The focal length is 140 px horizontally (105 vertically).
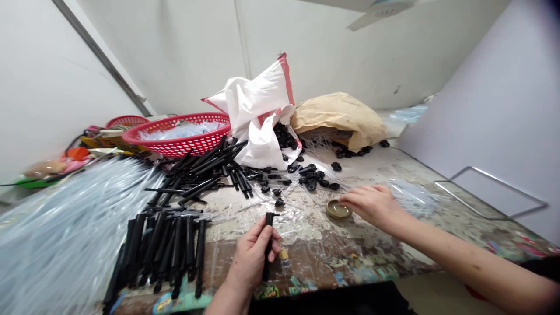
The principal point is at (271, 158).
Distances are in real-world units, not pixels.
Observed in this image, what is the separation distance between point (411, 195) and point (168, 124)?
4.430ft

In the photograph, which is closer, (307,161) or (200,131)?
(307,161)

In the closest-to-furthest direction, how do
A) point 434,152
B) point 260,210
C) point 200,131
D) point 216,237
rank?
point 216,237 < point 260,210 < point 434,152 < point 200,131

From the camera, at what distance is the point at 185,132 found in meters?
0.812

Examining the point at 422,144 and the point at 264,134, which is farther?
the point at 422,144

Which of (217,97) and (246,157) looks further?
(217,97)

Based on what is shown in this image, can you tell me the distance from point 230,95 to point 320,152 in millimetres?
558

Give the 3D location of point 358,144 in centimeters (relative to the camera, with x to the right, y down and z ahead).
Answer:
(38.9, -8.5, 62.3)

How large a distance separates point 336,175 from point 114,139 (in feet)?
4.614

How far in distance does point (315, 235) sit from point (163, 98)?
197.6cm

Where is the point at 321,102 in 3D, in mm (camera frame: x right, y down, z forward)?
(309, -474, 872)

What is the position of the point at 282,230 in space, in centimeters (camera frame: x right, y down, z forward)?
(2.5, 23.1, 34.0)

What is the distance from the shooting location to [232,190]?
481mm

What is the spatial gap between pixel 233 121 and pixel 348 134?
634 millimetres

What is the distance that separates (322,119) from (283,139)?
221 millimetres

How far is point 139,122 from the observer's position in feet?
3.738

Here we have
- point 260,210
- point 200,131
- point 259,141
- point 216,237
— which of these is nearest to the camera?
point 216,237

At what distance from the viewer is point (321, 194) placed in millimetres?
447

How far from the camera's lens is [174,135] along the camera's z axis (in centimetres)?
76.2

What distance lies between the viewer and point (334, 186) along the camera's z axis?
46.8cm

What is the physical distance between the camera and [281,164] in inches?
19.83

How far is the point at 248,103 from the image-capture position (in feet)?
1.893

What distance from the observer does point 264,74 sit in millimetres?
575
